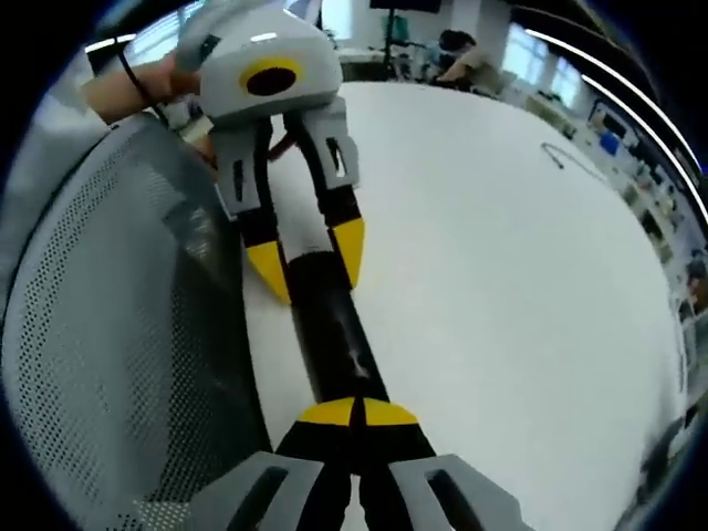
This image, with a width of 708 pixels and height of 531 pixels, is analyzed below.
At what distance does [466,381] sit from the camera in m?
0.144

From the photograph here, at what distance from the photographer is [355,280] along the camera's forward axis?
169mm

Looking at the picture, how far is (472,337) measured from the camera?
6.27 inches

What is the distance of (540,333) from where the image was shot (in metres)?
0.158

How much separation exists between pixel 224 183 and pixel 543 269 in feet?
0.987

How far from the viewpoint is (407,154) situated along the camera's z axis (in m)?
0.278

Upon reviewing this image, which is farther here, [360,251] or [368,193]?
[368,193]

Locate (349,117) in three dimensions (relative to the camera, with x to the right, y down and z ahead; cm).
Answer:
(-1.0, -30.0, 34.5)

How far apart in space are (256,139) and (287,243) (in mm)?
98

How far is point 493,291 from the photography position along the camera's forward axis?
0.586ft

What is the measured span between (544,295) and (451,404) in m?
0.147

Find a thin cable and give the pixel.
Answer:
(554, 152)

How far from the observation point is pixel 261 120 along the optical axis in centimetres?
11.7

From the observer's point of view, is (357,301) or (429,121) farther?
(429,121)

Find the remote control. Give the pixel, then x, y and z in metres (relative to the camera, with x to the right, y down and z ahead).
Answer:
(332,328), at (-0.014, 0.029, 0.149)

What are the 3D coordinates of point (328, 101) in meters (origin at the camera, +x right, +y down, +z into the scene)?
(-0.017, -0.116, 0.114)

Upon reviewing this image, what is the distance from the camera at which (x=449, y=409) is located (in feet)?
0.442

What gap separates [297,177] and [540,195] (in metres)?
0.356

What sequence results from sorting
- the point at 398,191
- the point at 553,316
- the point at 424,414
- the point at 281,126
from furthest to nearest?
the point at 281,126, the point at 398,191, the point at 553,316, the point at 424,414
